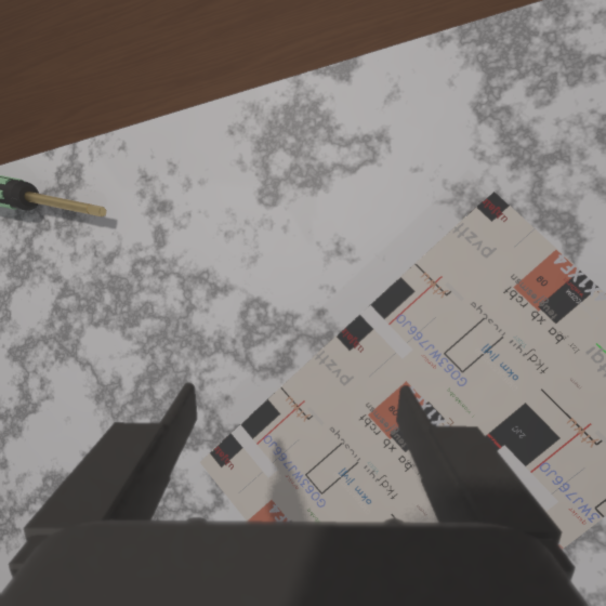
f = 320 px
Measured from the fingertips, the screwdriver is 0.25 m away.
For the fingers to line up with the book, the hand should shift 0.09 m to the right.
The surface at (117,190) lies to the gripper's left.
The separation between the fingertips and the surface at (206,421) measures 0.12 m.
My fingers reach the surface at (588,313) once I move 0.15 m to the right, 0.02 m up and 0.05 m forward.
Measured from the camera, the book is 0.18 m away.
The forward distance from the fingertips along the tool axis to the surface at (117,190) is 0.14 m.
